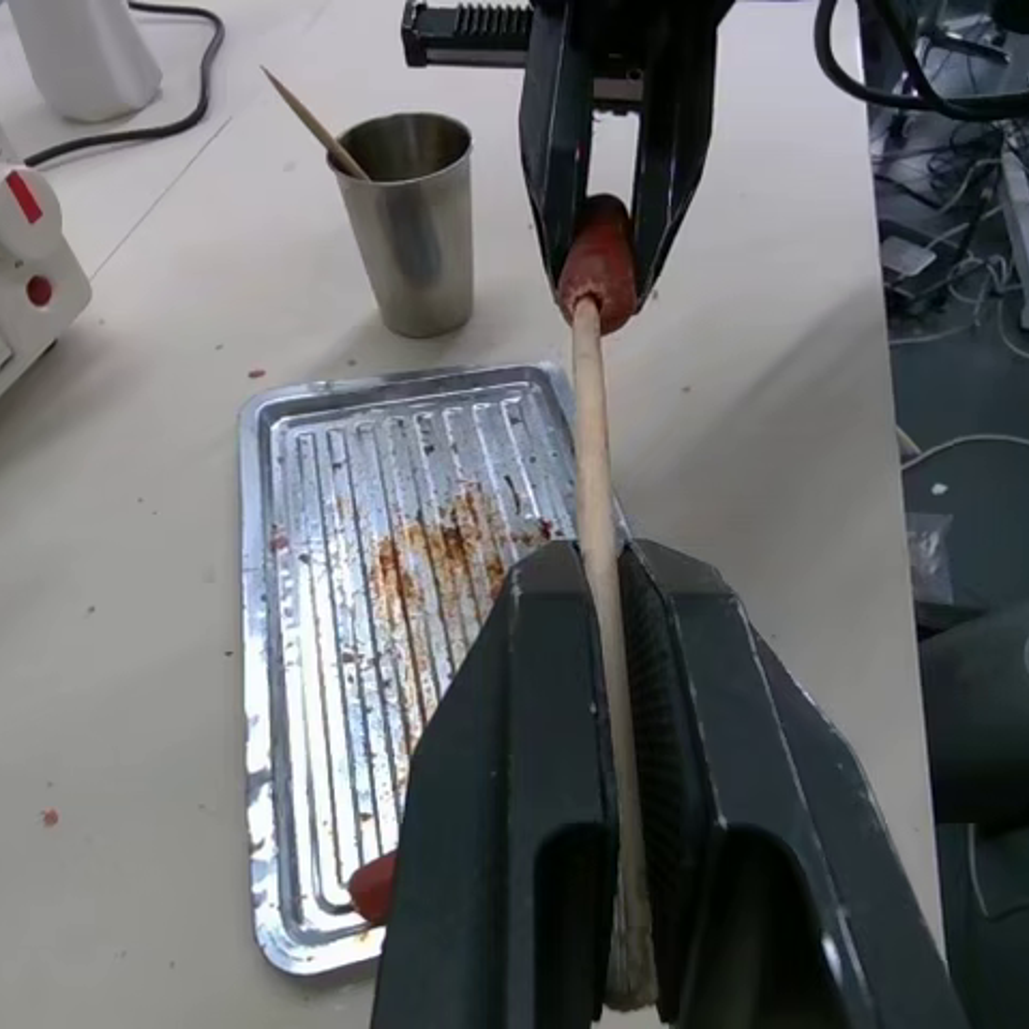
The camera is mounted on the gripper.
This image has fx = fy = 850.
Input: Which of the wooden skewer at [594, 461] and the cup at [404, 221] is the camera farther from?
Output: The cup
Input: I need the width of the cup at [404, 221]. Report lengths in m. No need to be exact.
Output: 0.05 meters
Input: how long is the cup at [404, 221]
Report lengths in m. No need to be exact.
Output: 0.10 meters
